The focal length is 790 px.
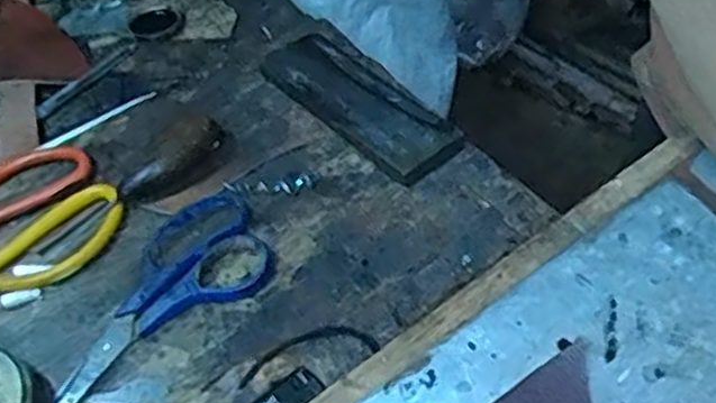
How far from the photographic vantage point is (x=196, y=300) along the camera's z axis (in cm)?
44.8

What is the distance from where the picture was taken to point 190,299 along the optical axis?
0.447 m

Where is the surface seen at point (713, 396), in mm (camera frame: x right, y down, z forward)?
(162, 89, 362)

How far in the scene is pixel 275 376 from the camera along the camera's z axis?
0.422 m

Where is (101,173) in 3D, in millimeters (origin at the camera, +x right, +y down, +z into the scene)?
(-165, -19, 518)

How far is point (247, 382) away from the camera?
1.387 feet

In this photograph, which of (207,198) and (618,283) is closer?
(618,283)

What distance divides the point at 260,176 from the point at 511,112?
1.295 meters

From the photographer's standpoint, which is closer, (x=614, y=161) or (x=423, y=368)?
(x=423, y=368)

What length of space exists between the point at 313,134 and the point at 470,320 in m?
0.183

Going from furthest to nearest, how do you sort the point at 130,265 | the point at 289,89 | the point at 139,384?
the point at 289,89 → the point at 130,265 → the point at 139,384

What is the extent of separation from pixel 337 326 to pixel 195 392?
81 mm

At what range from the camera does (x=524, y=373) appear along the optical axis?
37.9 cm

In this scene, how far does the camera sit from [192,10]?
0.640m

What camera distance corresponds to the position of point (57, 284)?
18.43 inches

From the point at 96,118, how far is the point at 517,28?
1.216 m

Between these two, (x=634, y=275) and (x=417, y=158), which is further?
(x=417, y=158)

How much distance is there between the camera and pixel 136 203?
0.492 metres

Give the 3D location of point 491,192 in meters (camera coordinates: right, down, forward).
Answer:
(0.082, -0.006, 0.482)

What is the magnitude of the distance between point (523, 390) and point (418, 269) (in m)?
0.101

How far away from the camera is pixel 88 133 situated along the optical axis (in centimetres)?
55.1

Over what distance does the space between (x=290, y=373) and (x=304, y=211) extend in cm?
10.4

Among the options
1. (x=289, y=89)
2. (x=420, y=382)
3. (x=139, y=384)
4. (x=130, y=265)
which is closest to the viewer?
(x=420, y=382)
